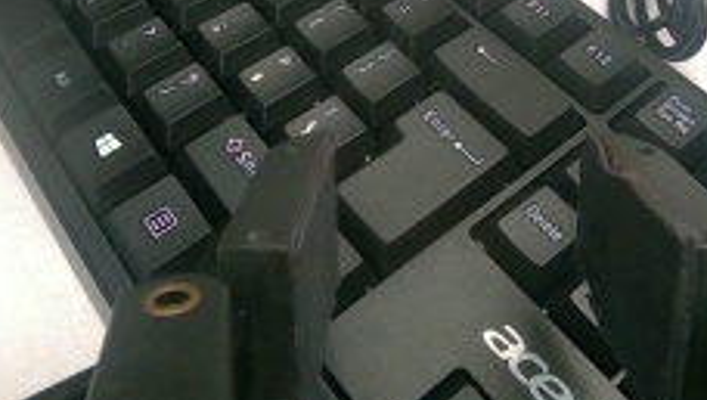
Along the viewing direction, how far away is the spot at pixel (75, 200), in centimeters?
~14.5 cm
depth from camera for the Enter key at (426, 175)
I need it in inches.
~5.4 in
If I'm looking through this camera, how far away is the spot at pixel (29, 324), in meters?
~0.148 m
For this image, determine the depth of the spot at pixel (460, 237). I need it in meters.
~0.133 m
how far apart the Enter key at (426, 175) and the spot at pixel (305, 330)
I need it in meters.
~0.063 m
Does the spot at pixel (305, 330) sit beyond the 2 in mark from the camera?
Yep
